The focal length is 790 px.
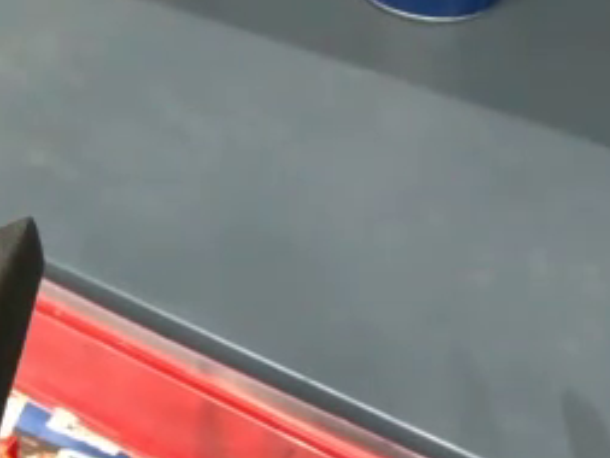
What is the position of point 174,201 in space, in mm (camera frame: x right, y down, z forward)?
(-50, -10, 300)

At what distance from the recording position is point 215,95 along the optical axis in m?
0.341

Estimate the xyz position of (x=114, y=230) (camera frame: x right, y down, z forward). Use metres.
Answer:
(-0.071, 0.001, 0.289)

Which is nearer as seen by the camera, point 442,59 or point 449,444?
point 449,444

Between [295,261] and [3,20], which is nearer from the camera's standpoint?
[295,261]

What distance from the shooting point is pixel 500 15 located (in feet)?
1.267

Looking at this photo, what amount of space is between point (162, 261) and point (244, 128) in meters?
0.076

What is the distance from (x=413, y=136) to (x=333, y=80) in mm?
46

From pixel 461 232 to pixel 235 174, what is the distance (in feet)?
0.297

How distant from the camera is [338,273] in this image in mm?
282

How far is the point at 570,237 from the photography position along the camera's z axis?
0.300 metres

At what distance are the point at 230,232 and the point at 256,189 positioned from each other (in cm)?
2.4

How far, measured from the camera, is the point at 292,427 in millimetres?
250

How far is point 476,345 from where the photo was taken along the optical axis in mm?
266

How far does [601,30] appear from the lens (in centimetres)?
38.2

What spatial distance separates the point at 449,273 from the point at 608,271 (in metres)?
0.060

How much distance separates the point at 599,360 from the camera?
0.266m

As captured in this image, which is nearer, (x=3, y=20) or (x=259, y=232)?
(x=259, y=232)

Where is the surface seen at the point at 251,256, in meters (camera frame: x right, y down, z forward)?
(-0.020, 0.011, 0.285)

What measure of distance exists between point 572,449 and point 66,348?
177mm

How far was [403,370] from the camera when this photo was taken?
259mm
